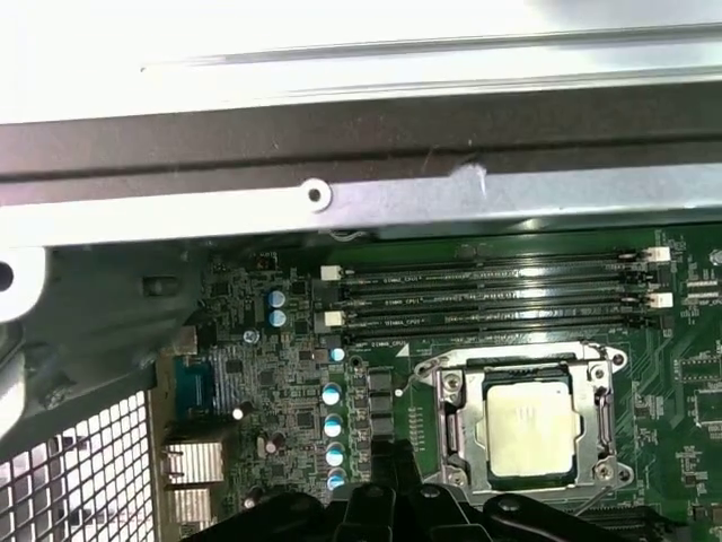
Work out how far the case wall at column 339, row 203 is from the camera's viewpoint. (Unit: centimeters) around 6.5 centimeters
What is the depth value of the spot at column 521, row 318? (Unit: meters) around 0.212 meters
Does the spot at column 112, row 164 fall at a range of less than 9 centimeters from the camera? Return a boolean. true
